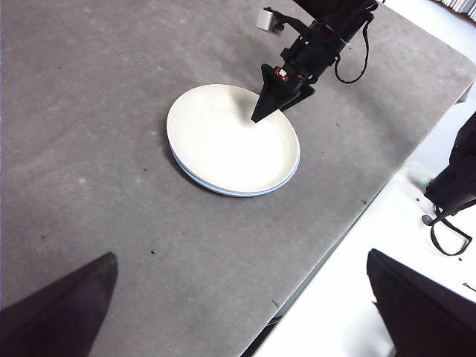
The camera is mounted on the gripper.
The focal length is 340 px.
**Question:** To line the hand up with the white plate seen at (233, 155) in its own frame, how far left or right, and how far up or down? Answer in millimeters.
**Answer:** In the gripper's own frame, pointing the fingers straight at the white plate seen at (233, 155) calls for a shift of 16 mm to the left and 73 mm down.

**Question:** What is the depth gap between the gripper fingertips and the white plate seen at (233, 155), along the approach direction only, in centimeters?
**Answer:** 38.0 cm from the fingertips.

